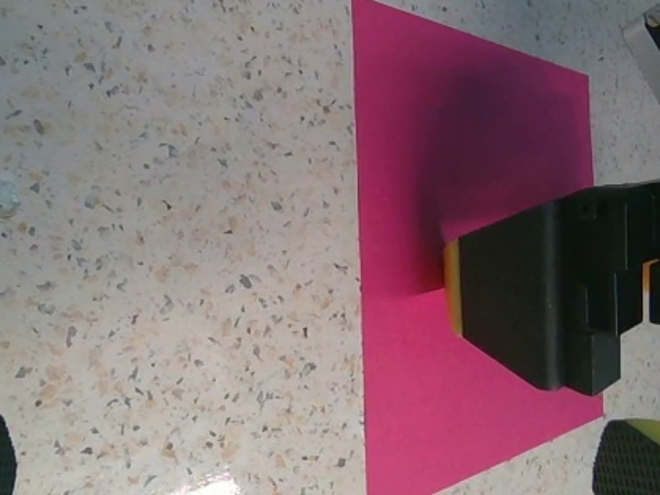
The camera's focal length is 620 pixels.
[request] Checking: how far is point [394, 226] from my camera right now? A rough figure will do.
[reply] roughly 23 cm
[request] Does point [342, 22] or point [440, 375] sit farther from the camera?
[reply] point [440, 375]
[request] Less than 9 cm between the lens and point [366, 322]? Reply YES or NO.
[reply] NO
[request] farther from camera: point [287, 241] than point [161, 387]? Reply YES or NO.
[reply] YES
[request] Under 36 cm from the camera, point [317, 93]? Reply YES or NO.
[reply] YES
[request] If you stretched a string from point [161, 387] straight to point [287, 241], how long would it be? A rough figure will do.
[reply] roughly 6 cm
